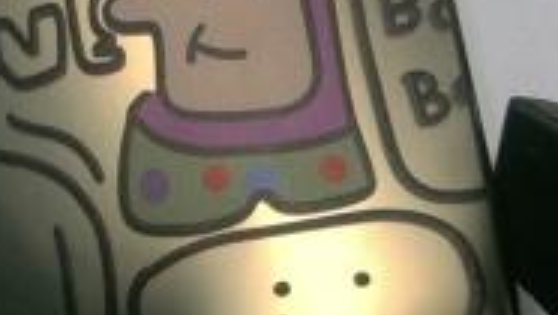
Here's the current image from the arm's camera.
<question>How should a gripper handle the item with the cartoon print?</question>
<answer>Gently, without scratching the print</answer>
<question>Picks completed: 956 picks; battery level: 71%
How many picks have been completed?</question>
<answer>956 picks</answer>
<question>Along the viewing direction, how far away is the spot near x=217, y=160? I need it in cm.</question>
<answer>8.9 centimeters</answer>
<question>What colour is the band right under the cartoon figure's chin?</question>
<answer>Purple</answer>
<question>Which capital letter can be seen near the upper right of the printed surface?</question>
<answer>B</answer>
